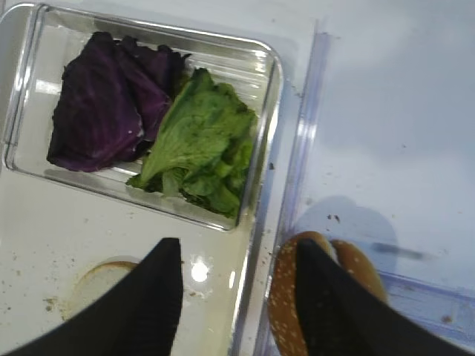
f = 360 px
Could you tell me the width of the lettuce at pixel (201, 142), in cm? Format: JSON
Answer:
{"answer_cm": 7.4}
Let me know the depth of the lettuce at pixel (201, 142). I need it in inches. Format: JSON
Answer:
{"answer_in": 10.9}
